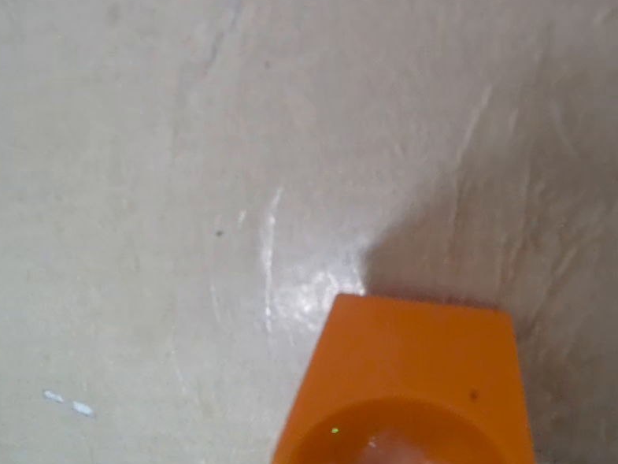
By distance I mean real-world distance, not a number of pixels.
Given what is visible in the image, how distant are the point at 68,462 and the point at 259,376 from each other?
76 millimetres

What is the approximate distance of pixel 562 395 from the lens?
0.093 m

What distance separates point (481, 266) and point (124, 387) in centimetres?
9.6

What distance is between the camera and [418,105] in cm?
8.7

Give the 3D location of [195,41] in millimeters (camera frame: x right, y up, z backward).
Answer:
(-20, 33, -101)

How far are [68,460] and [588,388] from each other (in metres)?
0.142

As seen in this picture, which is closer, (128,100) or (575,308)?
(575,308)

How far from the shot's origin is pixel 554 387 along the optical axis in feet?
0.305

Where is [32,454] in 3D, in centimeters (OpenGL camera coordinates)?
(-7.8, -5.9, -17.2)

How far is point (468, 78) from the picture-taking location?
82 mm

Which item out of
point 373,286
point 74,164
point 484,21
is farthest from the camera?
point 74,164

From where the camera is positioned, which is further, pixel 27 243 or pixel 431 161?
pixel 27 243

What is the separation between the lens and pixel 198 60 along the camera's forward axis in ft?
0.335

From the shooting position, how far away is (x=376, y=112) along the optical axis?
90 millimetres

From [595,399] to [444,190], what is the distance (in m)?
0.045

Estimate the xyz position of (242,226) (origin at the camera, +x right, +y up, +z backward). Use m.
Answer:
(-0.013, 0.001, -0.111)

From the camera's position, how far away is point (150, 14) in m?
0.103

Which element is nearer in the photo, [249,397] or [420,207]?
[420,207]

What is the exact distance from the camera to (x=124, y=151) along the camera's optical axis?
11.7cm

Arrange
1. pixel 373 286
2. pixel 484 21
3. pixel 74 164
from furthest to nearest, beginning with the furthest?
pixel 74 164, pixel 373 286, pixel 484 21

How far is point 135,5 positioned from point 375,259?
0.063m

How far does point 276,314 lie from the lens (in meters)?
0.115
